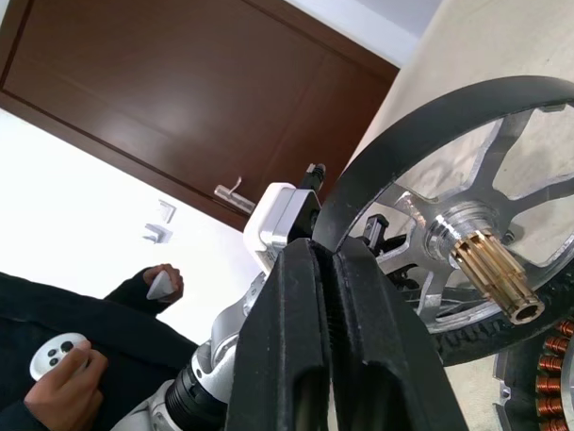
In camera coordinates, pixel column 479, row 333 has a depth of 13.8 centimetres.
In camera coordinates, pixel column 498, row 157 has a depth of 10.1 centimetres.
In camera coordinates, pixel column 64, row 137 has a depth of 143.5 centimetres.
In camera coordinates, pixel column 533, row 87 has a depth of 8.6 centimetres.
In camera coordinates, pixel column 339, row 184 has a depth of 9.3 centimetres.
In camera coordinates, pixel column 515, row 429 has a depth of 19.3 centimetres.
